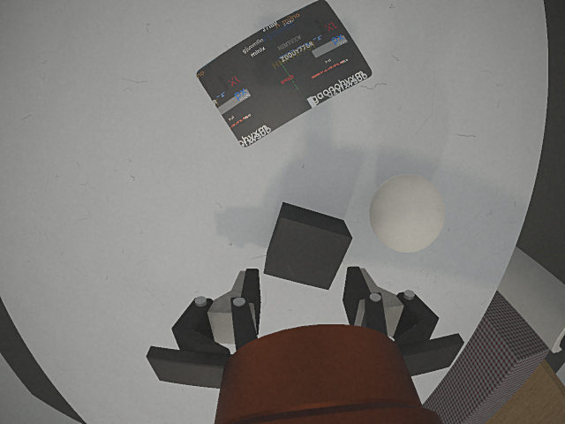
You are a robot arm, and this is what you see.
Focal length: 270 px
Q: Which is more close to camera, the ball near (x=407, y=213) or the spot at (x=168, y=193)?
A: The ball near (x=407, y=213).
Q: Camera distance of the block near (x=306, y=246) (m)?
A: About 0.139 meters.
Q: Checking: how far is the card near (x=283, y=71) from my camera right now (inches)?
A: About 5.2 inches.
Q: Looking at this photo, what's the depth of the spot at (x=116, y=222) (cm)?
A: About 16.6 centimeters.
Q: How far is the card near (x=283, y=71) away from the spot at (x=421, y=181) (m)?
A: About 0.093 meters.
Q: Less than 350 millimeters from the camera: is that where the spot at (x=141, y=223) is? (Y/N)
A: Y.
